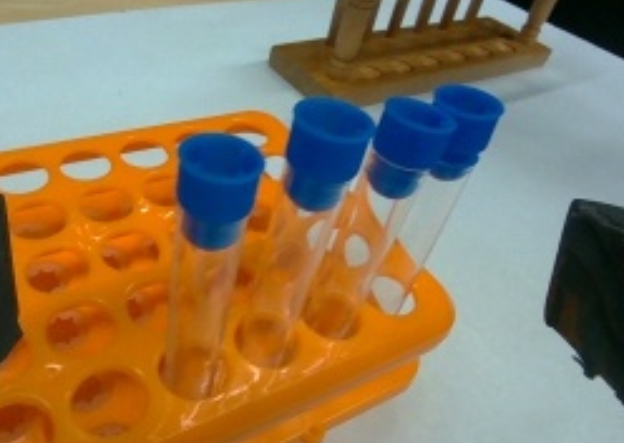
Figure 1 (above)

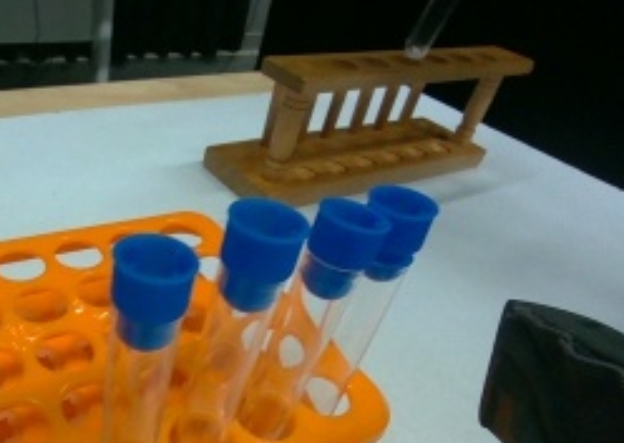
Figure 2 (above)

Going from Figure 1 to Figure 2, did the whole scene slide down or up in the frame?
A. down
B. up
A

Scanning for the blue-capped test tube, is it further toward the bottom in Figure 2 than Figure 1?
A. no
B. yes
B

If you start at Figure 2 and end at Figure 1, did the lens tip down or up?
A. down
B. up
A

